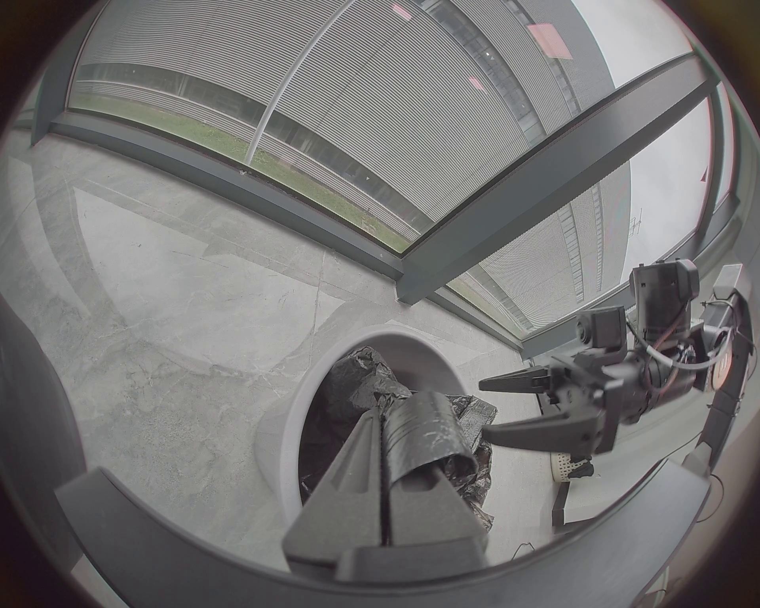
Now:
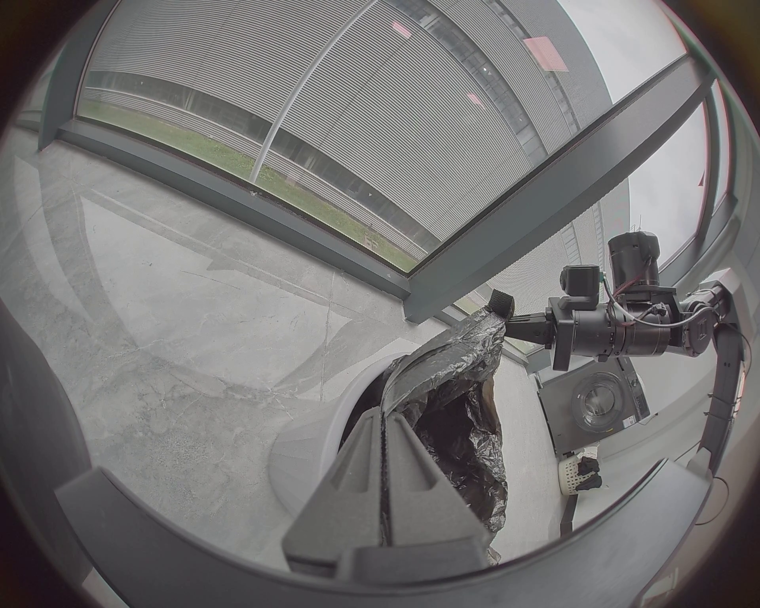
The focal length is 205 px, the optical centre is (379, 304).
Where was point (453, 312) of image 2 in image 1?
[445, 293]
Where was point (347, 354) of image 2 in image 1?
[336, 333]
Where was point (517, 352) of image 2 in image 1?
[512, 338]
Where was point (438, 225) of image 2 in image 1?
[435, 208]
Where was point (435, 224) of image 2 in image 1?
[432, 207]
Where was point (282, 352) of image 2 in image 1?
[270, 330]
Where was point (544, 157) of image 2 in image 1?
[542, 139]
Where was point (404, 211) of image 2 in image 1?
[397, 190]
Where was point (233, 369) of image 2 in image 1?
[220, 347]
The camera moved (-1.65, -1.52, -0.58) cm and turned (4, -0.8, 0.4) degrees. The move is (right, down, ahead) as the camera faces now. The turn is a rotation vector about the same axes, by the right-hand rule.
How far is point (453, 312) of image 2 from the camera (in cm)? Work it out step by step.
In image 1: (445, 293)
Lens distortion: small
Corrected for the turn = (445, 293) rotated by (-4, 0.8, -0.4) degrees = (448, 307)
Shift in x = 448 - 453 = -5 px, too small to triangulate
Estimated depth ~ 84.4 cm
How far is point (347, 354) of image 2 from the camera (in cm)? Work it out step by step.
In image 1: (336, 333)
Lens distortion: small
Corrected for the turn = (336, 333) rotated by (-4, 0.8, -0.4) degrees = (339, 348)
Shift in x = 339 - 347 = -8 px, too small to triangulate
Estimated depth ~ 44.6 cm
